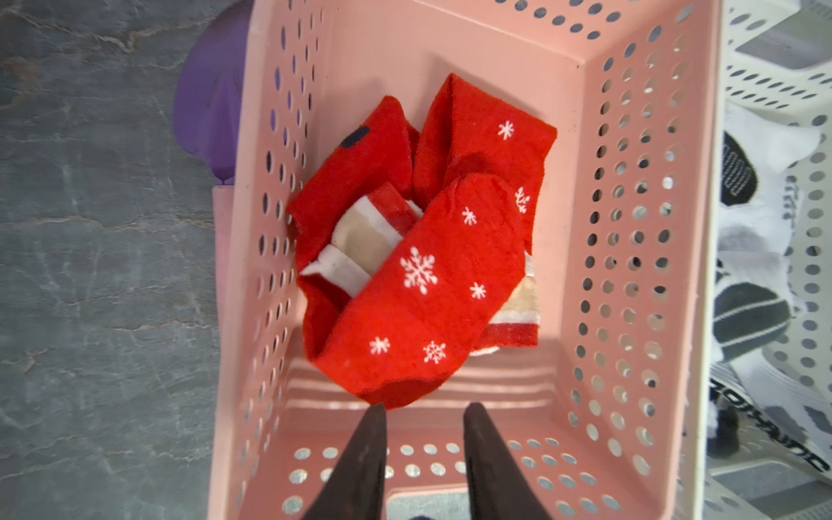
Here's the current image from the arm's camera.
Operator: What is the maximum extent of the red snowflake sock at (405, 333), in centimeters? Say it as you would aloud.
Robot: Fourteen centimetres.
